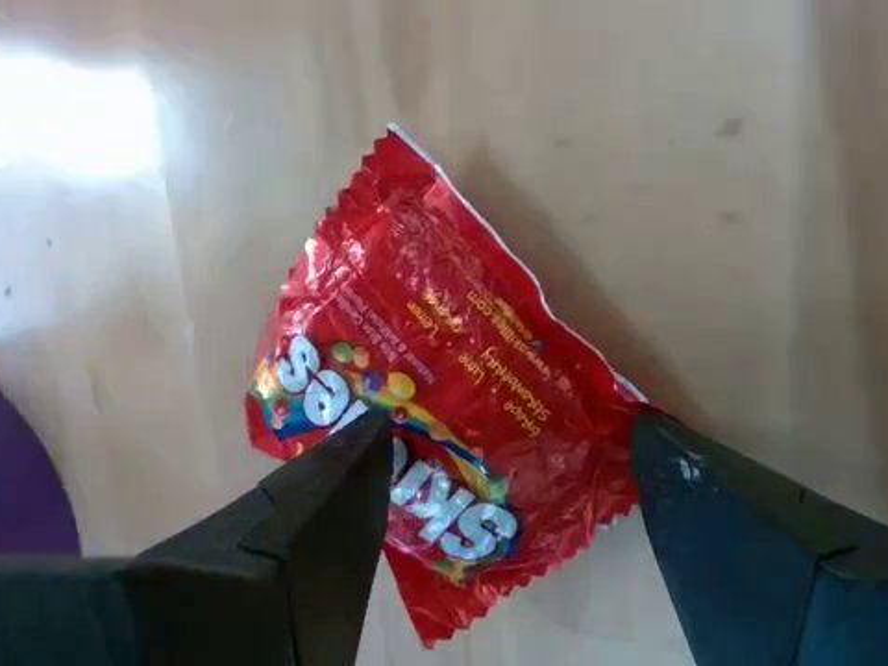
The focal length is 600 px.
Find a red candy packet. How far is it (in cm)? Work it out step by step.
Position in the image: (417, 332)
Opposite edges: (304, 253), (566, 559)
Apparent size = √((566 - 304)² + (559 - 253)²) = 403 px
Real size ≈ 7.5 cm
Distance from the camera = focal length × real size / apparent size = 600 × 7.5 / 403 = 11.2 cm
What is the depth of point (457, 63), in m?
0.108
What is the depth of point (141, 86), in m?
0.138
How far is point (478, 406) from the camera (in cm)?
10.5
